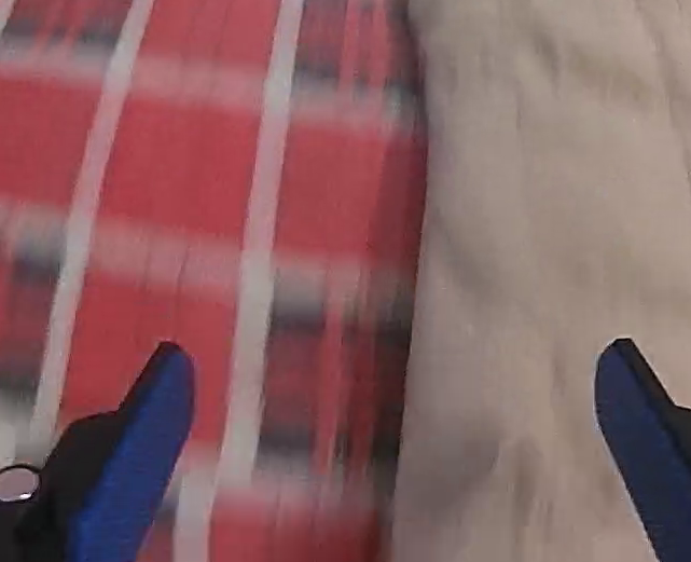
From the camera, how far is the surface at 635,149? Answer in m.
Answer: 0.180 m
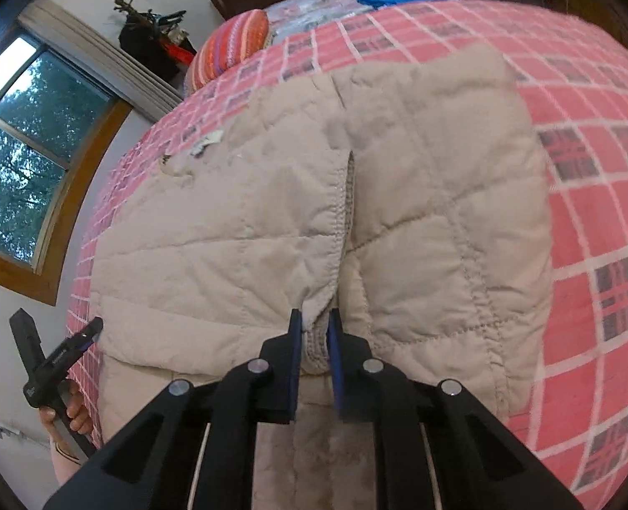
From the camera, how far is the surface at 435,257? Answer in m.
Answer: 0.099 m
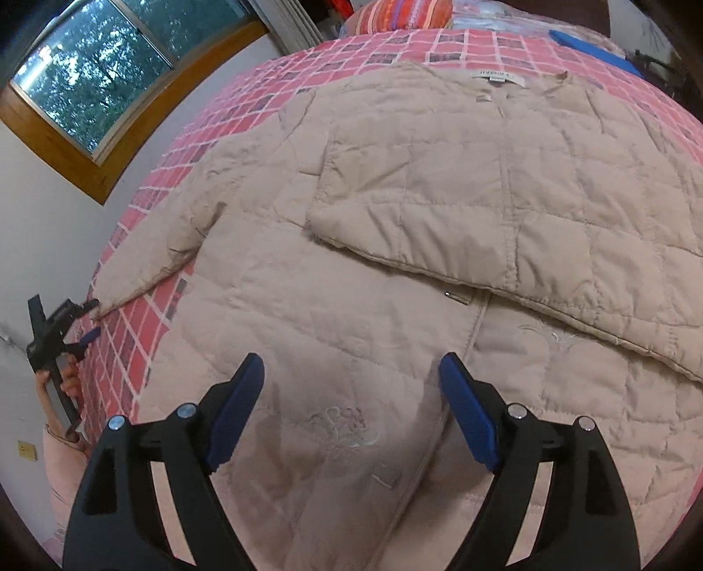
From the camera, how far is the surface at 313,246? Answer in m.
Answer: 0.188 m
